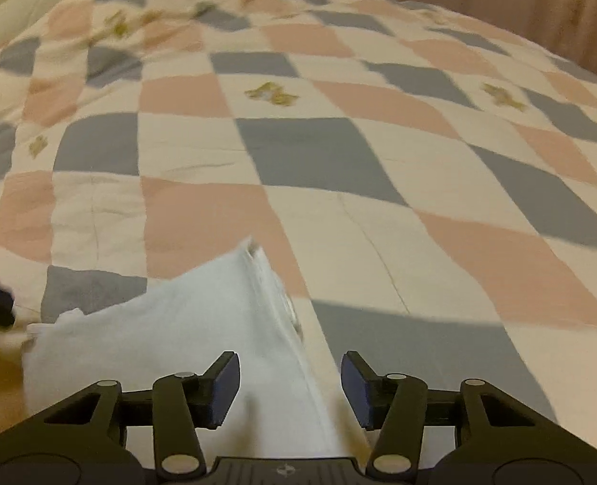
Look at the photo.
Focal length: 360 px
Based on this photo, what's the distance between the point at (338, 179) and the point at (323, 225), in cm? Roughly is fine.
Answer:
6
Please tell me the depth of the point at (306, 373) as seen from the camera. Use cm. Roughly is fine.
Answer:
21
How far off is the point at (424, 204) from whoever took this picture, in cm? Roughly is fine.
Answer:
30
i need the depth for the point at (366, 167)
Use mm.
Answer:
328
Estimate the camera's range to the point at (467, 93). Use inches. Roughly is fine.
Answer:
18
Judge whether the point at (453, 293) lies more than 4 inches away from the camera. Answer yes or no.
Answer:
yes
